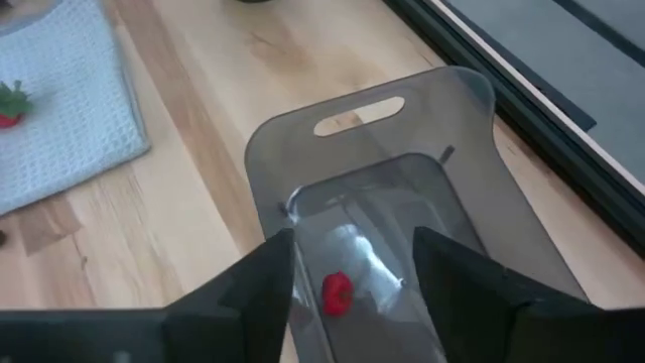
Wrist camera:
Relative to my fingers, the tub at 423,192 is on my right.
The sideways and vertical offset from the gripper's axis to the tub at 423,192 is 63 millimeters to the right and 35 millimeters down.
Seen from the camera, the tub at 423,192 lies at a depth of 241 millimeters.
